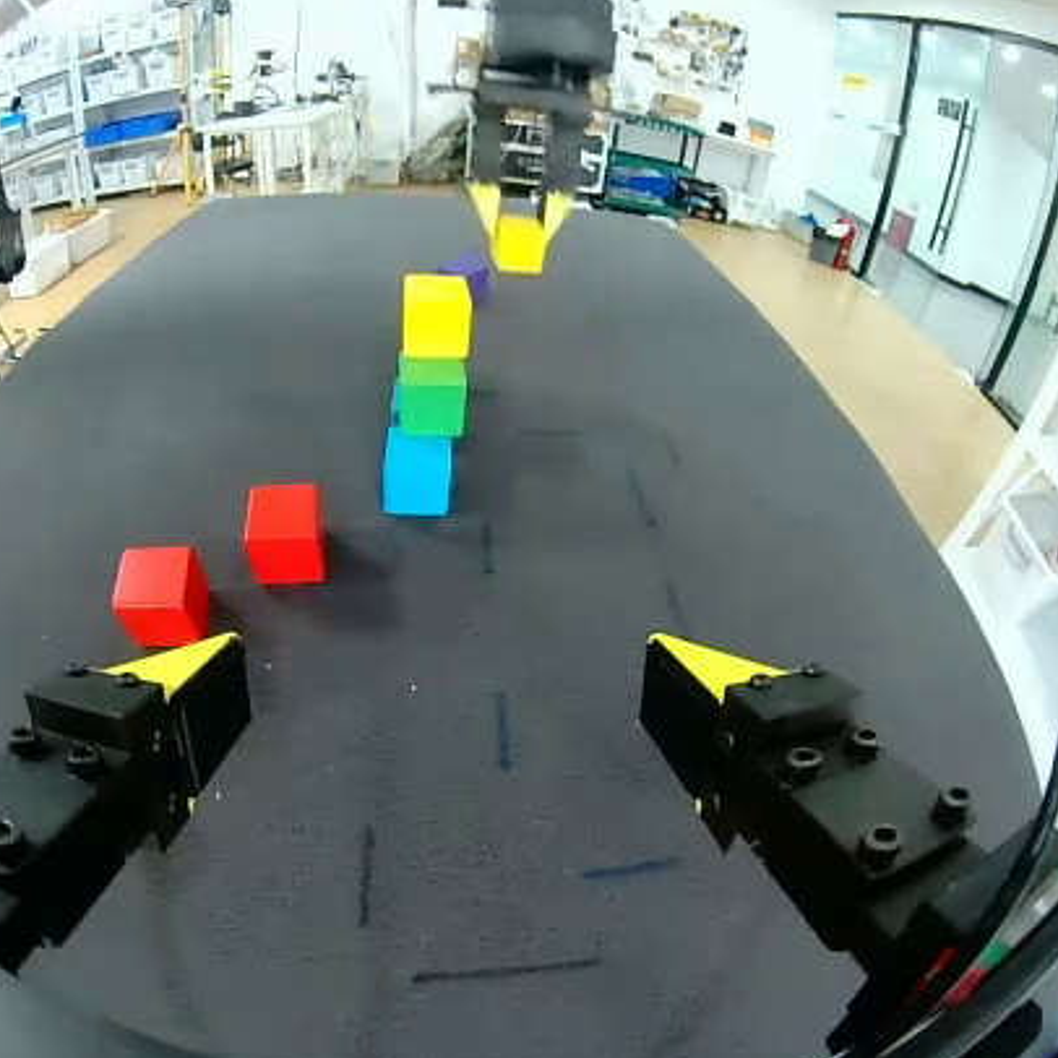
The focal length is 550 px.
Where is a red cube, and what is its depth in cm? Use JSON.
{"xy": [282, 514], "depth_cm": 21.4}
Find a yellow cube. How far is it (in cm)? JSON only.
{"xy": [433, 298], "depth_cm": 23.9}
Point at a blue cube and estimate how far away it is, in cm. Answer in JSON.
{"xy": [415, 457], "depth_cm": 24.7}
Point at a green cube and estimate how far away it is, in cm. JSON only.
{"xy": [433, 384], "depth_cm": 24.1}
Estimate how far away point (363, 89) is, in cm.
318.5
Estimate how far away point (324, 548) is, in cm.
22.7
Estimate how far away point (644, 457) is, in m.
0.306
